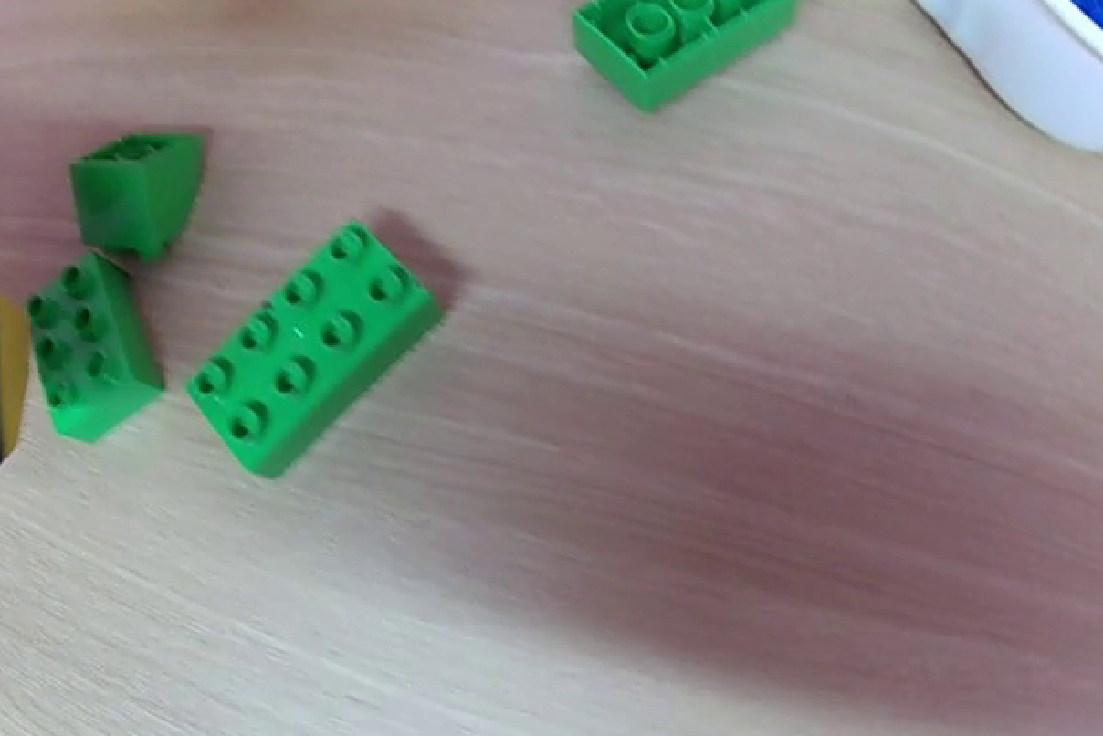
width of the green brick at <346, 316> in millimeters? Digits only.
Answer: 34
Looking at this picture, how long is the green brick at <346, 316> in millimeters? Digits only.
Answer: 61
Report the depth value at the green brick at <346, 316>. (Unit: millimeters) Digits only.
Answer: 184
